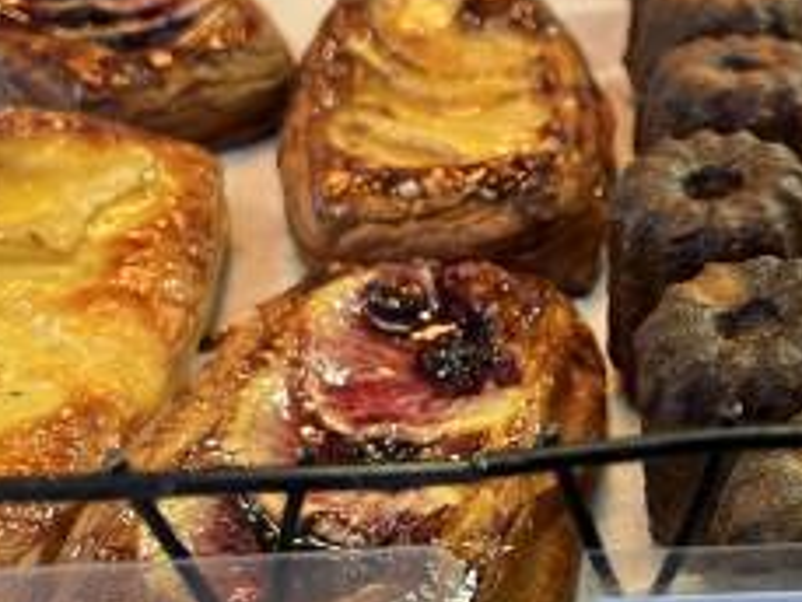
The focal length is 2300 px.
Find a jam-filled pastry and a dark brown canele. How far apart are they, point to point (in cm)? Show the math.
Jam-filled pastry: pixel (386, 411), depth ≈ 40.2 cm
Dark brown canele: pixel (702, 222), depth ≈ 42.2 cm
Difference in the image plane ≈ 6.5 cm
Depth difference = 42.2 − 40.2 = 2.0 cm
Straight-line distance = √(difference in the image plane² + depth difference²) = √(6.5² + 2.0²) = 6.8 cm
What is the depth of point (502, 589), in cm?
37.7
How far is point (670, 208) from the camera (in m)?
0.43
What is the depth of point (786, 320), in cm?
38.6
